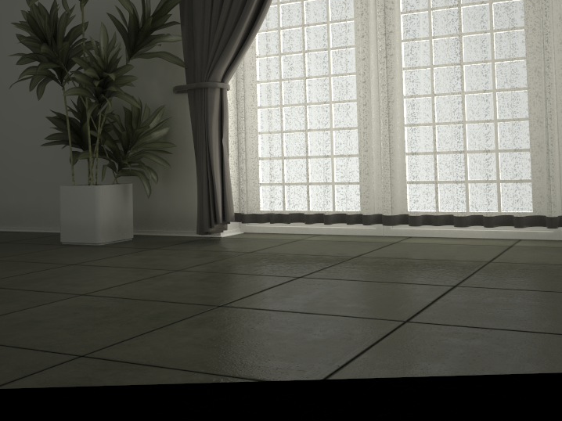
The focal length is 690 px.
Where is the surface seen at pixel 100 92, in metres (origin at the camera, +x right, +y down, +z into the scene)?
(-1.06, -0.69, 4.00)

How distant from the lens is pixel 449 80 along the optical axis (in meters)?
3.60

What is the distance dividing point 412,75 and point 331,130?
0.57 m

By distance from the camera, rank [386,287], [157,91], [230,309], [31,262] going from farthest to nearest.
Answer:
[157,91] > [31,262] > [386,287] > [230,309]

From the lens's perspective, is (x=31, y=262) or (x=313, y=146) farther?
(x=313, y=146)

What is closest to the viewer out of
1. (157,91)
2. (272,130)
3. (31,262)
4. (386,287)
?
(386,287)

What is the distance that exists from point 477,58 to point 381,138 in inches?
26.2

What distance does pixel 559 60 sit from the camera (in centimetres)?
341

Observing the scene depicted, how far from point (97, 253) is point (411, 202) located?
5.56 ft

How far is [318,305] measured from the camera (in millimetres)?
2233

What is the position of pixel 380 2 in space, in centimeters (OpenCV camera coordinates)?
(55, -115, 373)

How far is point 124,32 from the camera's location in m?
4.05

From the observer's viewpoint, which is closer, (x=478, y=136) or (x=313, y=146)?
(x=478, y=136)

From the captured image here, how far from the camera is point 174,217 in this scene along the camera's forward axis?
458cm

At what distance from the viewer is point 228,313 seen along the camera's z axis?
2.16 metres

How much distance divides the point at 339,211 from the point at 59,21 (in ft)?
6.52

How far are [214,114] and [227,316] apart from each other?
2121 mm

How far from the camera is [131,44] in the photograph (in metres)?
4.14

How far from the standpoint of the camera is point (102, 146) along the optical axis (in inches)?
172

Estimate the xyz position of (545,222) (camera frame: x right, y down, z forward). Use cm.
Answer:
(133, 6, 350)

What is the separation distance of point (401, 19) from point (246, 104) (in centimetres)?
107

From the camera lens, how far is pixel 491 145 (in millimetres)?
3519
